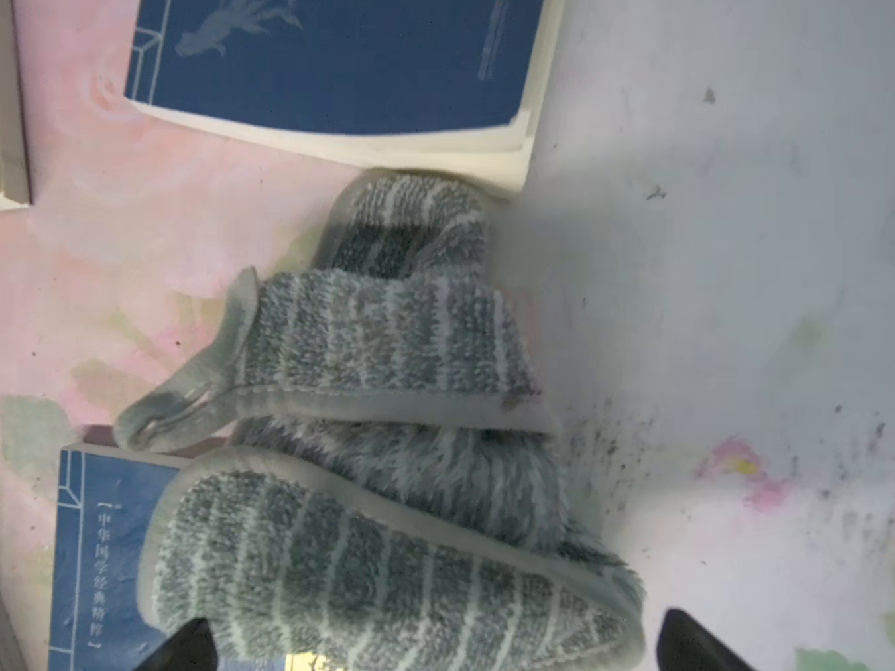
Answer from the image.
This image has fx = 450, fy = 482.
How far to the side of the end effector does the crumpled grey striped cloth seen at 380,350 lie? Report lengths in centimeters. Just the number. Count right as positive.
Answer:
-1.0
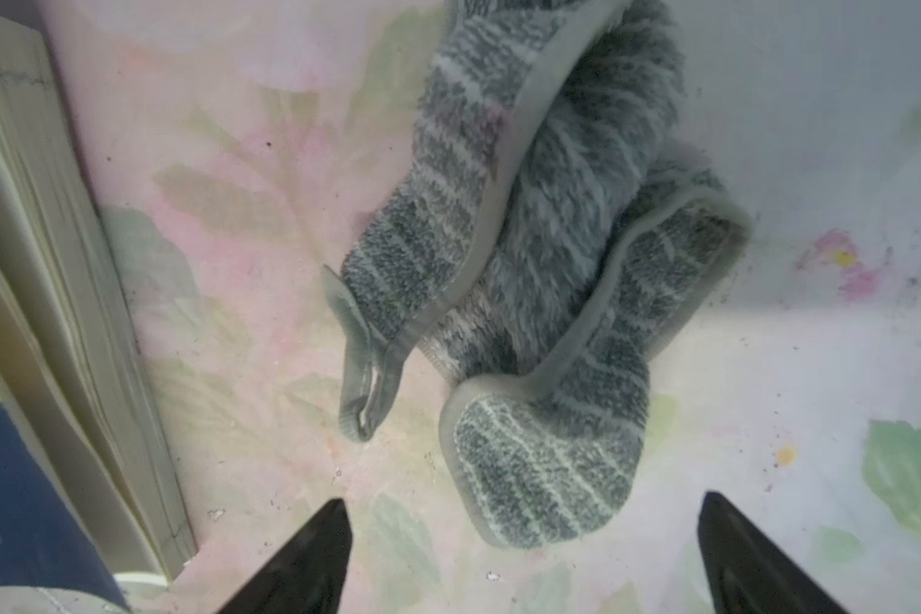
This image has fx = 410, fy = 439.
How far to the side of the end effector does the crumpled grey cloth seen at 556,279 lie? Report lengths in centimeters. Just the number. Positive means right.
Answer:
+1.1
